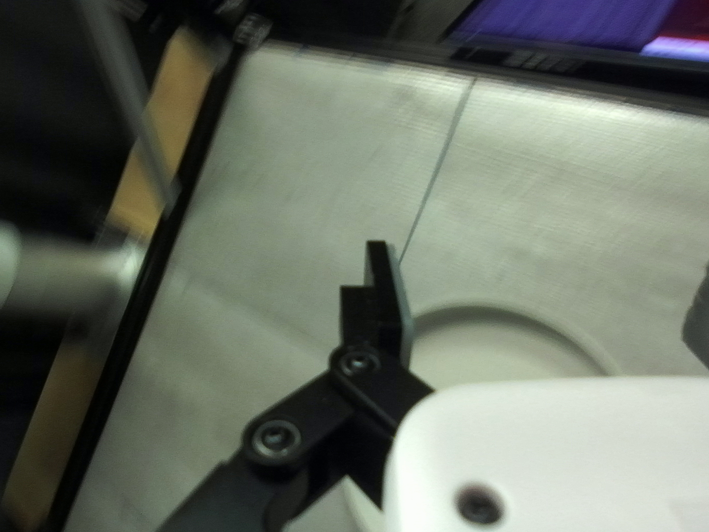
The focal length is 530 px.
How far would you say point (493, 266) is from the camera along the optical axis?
46.8 centimetres

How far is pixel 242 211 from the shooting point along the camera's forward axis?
2.034 ft

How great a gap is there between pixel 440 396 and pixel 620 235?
39.4 cm

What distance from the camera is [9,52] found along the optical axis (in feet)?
2.75

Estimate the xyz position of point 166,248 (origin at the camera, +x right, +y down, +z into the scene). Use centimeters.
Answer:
(-23.9, -2.2, 66.6)

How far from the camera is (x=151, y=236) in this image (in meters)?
0.69

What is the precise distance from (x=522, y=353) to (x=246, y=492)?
0.39 meters

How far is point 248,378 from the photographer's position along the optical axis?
22.92 inches

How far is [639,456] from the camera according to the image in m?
0.07

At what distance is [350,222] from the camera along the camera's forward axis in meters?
0.55

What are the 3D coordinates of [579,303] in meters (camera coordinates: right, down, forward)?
(0.178, 0.029, 0.431)

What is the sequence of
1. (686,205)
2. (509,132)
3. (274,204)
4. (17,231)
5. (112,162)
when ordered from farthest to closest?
1. (112,162)
2. (17,231)
3. (274,204)
4. (509,132)
5. (686,205)

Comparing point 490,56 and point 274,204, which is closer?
point 490,56

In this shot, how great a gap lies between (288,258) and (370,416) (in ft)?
1.60

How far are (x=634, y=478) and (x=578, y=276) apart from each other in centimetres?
39.2

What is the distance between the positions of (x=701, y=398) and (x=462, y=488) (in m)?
0.04

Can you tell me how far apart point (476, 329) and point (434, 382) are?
6.1 centimetres

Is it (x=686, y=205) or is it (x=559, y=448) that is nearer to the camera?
(x=559, y=448)

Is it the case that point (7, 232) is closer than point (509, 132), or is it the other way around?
point (509, 132)

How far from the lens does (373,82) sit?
0.55 m

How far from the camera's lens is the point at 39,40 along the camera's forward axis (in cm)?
87.3

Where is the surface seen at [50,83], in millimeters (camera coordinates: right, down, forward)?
(-530, -318, 900)

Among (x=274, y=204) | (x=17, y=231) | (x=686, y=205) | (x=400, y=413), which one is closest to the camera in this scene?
(x=400, y=413)
